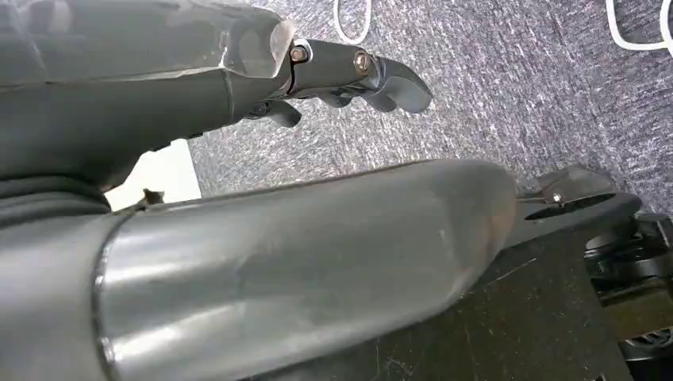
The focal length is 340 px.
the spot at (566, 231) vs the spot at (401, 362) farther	the spot at (566, 231)
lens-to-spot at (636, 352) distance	15.4 cm
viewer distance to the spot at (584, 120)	45.4 cm
